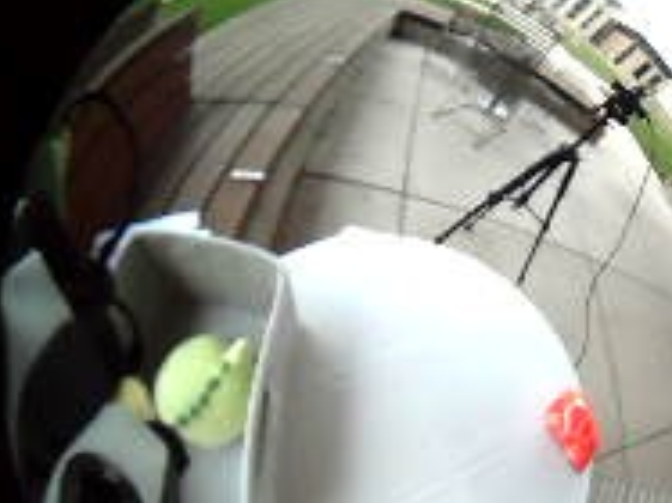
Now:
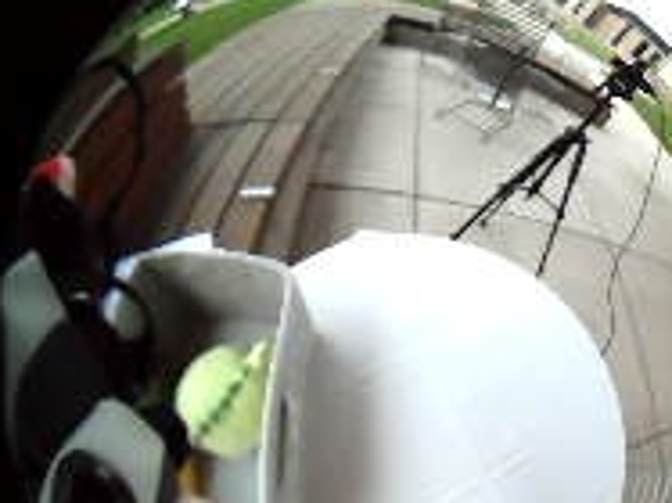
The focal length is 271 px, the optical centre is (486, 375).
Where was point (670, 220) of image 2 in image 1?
[651, 241]
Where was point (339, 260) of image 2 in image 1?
[325, 254]
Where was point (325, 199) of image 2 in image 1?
[315, 189]
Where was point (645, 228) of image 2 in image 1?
[626, 246]
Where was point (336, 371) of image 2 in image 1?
[315, 366]
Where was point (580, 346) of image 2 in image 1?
[554, 357]
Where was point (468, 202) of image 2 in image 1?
[456, 206]
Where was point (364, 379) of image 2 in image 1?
[343, 375]
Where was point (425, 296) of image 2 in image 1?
[409, 298]
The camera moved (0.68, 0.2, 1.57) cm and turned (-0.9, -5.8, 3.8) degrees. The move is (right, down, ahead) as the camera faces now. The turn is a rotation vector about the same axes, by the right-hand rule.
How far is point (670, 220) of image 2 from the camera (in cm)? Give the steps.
Same point in image 1: (651, 241)
Lens distortion: too large to triangulate
Depth by eye ≈ 293.9 cm
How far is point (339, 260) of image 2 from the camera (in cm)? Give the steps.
Same point in image 1: (325, 254)
Lens distortion: too large to triangulate
Depth by eye ≈ 43.1 cm
